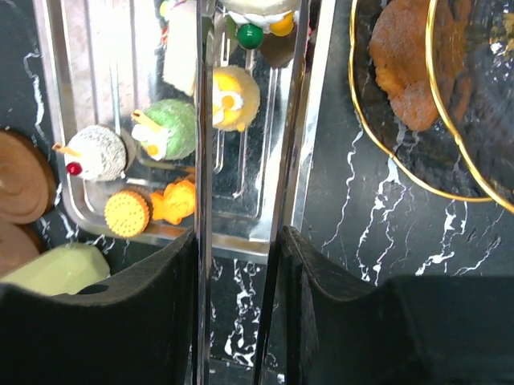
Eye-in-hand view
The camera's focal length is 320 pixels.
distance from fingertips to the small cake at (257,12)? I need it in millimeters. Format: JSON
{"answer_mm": 96}
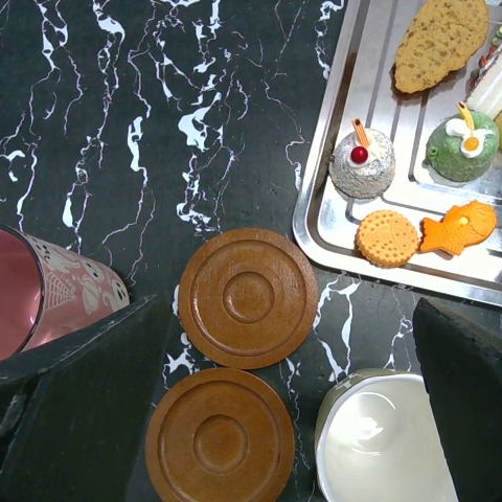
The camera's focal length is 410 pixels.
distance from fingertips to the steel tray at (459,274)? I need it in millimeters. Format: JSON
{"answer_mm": 222}
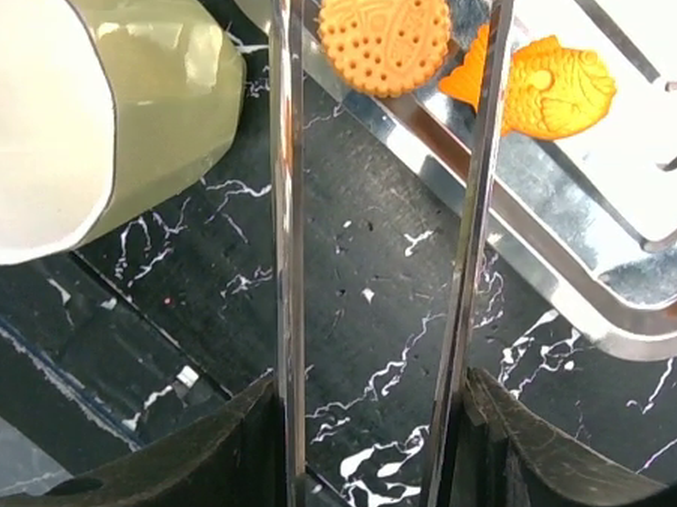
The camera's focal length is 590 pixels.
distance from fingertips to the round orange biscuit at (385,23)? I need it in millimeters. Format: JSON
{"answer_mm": 134}
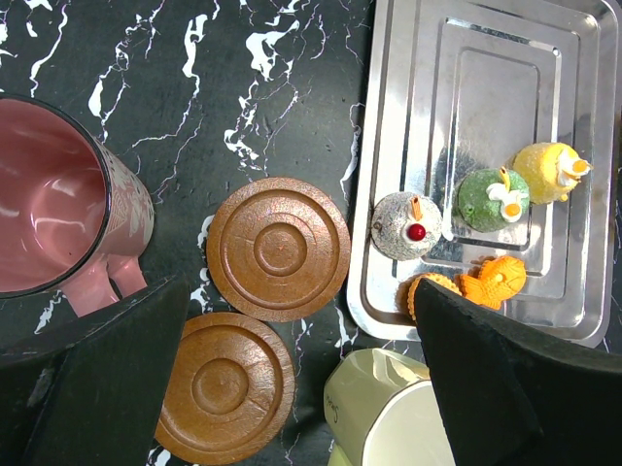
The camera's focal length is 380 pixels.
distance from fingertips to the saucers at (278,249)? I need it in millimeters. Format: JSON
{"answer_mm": 144}
